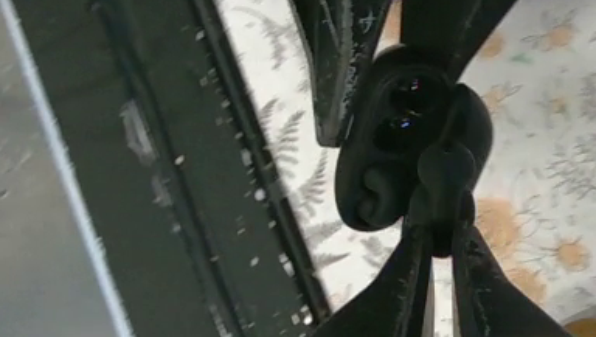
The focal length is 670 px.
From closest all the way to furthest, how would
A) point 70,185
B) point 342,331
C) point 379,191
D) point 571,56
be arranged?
point 342,331, point 379,191, point 571,56, point 70,185

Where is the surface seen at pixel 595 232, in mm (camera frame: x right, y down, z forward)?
(176, 39, 375)

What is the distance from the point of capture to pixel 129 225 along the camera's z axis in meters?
0.481

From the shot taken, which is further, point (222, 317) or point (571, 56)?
point (222, 317)

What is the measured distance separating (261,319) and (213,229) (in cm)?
6.7

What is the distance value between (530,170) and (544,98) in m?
0.044

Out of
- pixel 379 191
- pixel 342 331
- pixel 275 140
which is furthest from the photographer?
pixel 275 140

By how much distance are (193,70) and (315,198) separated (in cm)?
11.9

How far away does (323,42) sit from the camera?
224mm

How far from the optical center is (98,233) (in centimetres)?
48.8

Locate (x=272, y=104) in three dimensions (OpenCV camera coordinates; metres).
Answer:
(-0.015, -0.041, 0.449)

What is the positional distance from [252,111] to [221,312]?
0.437 feet

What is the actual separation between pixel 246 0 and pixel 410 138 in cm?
28.1

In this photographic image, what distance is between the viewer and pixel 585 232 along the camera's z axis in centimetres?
37.7

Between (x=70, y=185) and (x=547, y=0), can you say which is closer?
(x=547, y=0)

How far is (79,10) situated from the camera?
0.495 m

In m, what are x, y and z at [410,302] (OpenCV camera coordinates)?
(0.016, 0.019, 0.097)

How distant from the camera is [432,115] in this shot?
19.8cm

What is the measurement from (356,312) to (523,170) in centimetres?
32.3

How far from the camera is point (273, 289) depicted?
1.467 feet

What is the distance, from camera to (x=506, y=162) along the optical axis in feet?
1.294

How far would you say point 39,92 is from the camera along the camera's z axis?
1.670 feet

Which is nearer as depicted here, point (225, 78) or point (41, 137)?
point (225, 78)
